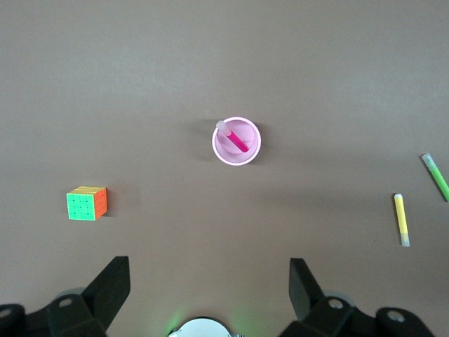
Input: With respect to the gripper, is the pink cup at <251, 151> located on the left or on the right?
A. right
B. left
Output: A
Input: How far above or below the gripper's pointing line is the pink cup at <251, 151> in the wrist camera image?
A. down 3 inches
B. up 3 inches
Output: B
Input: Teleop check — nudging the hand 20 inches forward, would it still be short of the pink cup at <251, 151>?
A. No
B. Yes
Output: A
